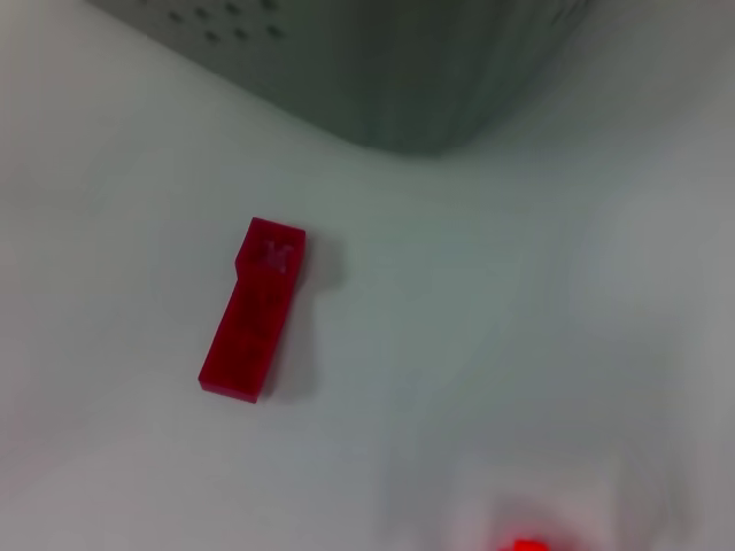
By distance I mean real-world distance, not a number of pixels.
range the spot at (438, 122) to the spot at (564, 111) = 5.4 cm
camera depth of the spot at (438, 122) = 17.9 cm
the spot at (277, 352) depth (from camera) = 19.7 cm
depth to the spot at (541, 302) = 20.2 cm
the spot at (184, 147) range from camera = 20.8 cm
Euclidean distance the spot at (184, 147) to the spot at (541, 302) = 11.5 cm
